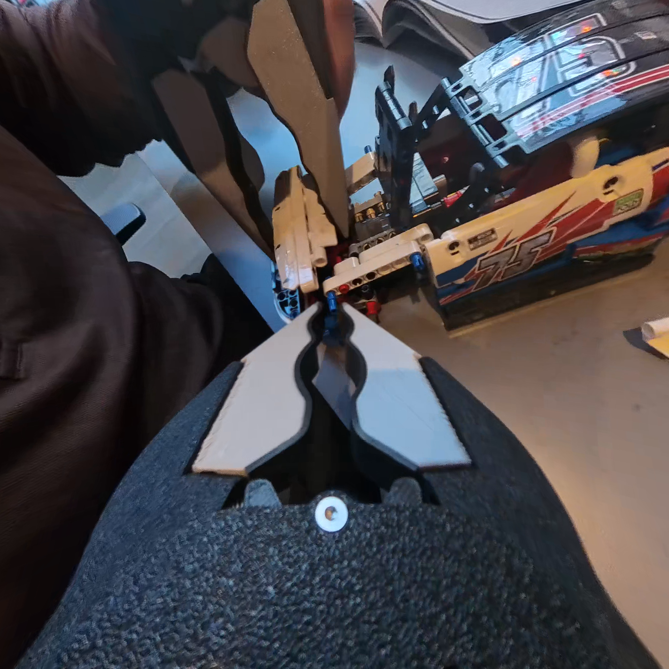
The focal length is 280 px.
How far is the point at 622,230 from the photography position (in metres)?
0.127

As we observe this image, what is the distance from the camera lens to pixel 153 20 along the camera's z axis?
0.120m

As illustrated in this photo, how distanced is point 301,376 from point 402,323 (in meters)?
0.107

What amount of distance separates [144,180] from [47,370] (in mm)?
2563

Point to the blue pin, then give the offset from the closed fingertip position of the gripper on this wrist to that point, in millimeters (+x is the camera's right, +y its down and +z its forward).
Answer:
(331, 300), offset (-1, -4, -5)

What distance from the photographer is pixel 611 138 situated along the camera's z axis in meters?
0.113

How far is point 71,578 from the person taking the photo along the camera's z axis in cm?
14.9

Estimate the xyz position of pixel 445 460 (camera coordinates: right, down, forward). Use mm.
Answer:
(26, 29, 65)

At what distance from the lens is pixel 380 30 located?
28.7 cm

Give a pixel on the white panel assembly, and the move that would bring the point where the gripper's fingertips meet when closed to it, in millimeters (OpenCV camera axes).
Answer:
[300, 224], offset (-19, -50, 10)

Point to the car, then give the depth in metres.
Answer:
(525, 246), 0.131 metres

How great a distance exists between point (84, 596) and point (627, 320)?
0.683 feet

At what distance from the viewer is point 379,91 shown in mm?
126

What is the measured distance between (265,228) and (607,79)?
0.163m

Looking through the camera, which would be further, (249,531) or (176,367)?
(176,367)

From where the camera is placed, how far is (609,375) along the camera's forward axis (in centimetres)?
13.0

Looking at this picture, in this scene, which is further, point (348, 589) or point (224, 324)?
point (224, 324)

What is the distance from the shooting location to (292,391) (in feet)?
0.273

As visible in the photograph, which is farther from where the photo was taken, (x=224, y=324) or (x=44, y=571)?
(x=224, y=324)

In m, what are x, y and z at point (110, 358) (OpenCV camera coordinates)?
(-0.152, 0.016, 0.191)

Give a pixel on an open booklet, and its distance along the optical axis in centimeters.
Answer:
[434,21], 22.1 centimeters
